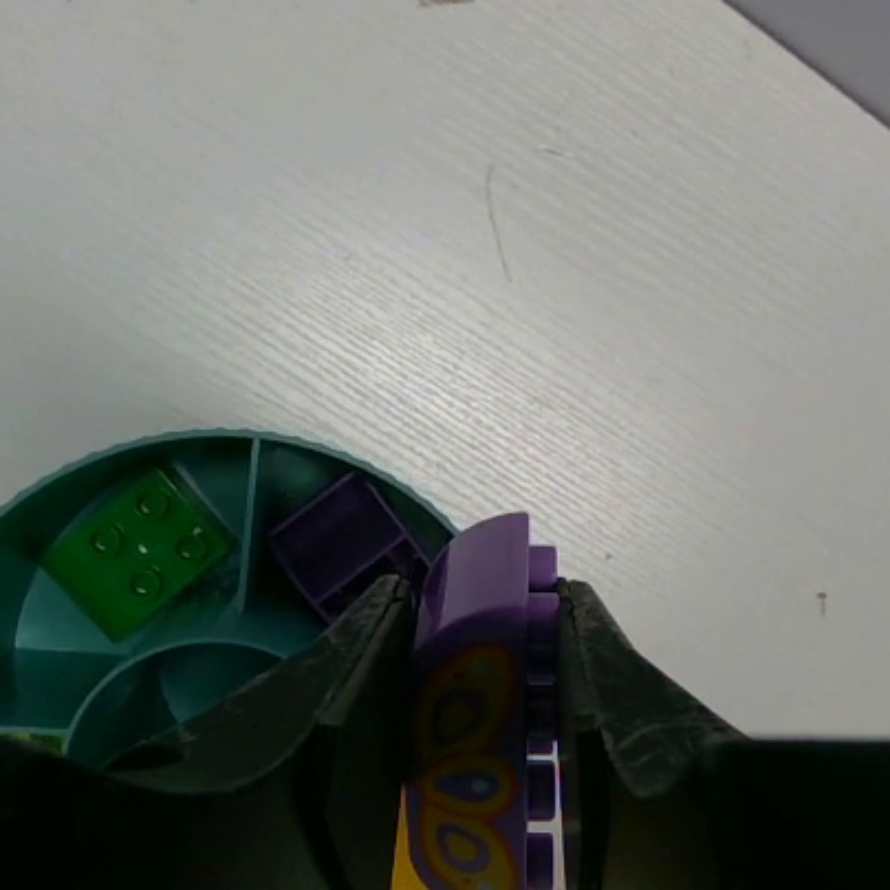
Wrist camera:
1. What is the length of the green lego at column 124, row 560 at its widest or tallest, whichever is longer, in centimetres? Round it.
5
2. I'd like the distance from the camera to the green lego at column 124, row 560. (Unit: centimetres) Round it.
24
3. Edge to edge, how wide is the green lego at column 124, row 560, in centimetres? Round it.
3
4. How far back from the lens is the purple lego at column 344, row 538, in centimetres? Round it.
23
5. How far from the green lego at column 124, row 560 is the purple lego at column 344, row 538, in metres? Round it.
0.07
